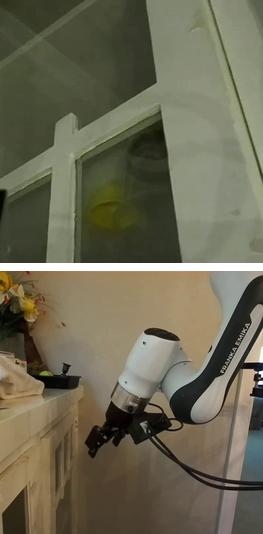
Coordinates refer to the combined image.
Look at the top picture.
Operator: Which of the spot at pixel [210, 113] and the spot at pixel [77, 45] is the camera farther from? Answer in a sentence.
Robot: Comparing the spot at pixel [77, 45] and the spot at pixel [210, 113], the more distant object is the spot at pixel [77, 45].
Operator: the spot at pixel [11, 27] further than 0.6 metres from cam
True or false?
Robot: True.
Operator: Please compute the straight-line distance between the spot at pixel [11, 27] and the spot at pixel [52, 114]. Report lengths in meters. Answer in a sentence.
Robot: Going straight from the spot at pixel [11, 27] to the spot at pixel [52, 114] covers 0.299 metres.
Operator: Distance from camera: which is greater, the spot at pixel [52, 114] or the spot at pixel [53, 207]? Answer in a sentence.
Robot: Between the spot at pixel [52, 114] and the spot at pixel [53, 207], the one lying at greater depth is the spot at pixel [52, 114].
Operator: What's the depth to the spot at pixel [252, 125] in meters? Answer in a sentence.
Robot: From the viewpoint of this photo, the spot at pixel [252, 125] is 0.367 metres away.
Operator: What's the camera's distance to the spot at pixel [6, 234] in meters? Answer in a sentence.
Robot: The spot at pixel [6, 234] lies at roughly 0.519 metres from the camera.
